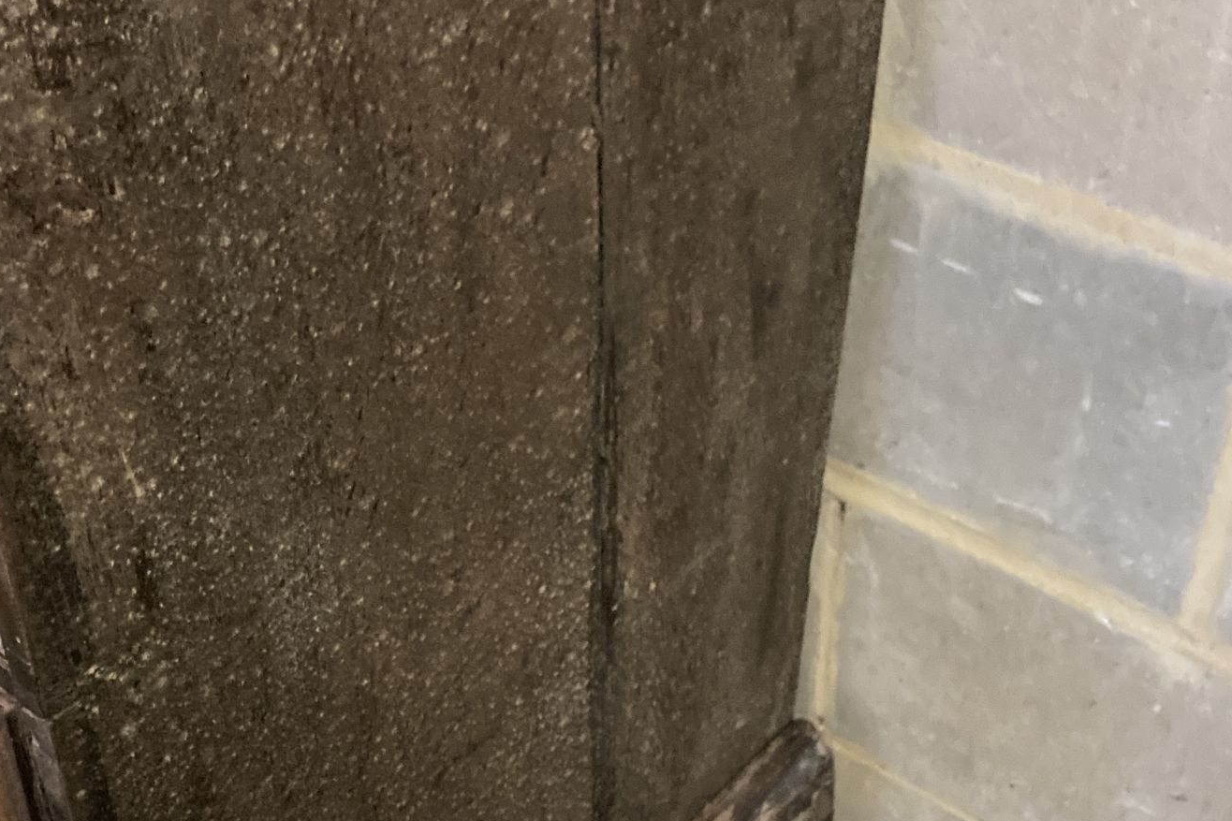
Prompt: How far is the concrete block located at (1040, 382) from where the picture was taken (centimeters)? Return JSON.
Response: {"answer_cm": 193.2}

